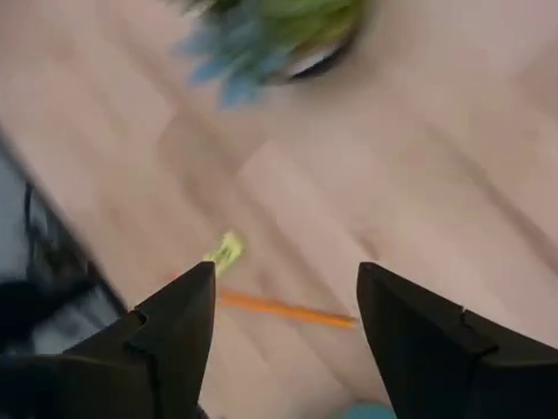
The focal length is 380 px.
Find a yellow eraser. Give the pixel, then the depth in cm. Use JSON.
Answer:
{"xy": [224, 251], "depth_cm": 33.2}

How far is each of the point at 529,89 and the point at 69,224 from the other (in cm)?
43.1

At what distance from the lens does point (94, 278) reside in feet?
1.303

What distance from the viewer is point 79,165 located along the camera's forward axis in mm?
387

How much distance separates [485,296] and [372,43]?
0.186 m

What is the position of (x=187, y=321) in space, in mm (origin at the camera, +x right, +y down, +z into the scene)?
(-18, 22, 74)

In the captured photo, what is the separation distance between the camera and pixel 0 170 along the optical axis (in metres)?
0.439

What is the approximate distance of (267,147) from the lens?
301 millimetres

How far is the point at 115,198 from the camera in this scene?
0.374 metres

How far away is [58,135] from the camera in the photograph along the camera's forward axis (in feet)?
1.282

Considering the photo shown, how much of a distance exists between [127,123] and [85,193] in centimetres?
9.7

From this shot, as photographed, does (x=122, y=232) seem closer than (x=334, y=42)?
No

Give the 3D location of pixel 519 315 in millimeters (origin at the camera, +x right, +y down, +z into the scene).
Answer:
(157, 70, 255)

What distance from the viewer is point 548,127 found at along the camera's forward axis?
0.232 metres

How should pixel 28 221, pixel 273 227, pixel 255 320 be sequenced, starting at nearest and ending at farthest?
pixel 273 227
pixel 255 320
pixel 28 221

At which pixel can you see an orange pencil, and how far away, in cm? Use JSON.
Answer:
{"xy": [286, 309], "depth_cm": 31.9}

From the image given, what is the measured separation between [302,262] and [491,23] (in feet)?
0.661

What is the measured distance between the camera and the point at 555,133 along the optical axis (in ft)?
0.758

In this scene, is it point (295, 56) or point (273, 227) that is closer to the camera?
point (295, 56)
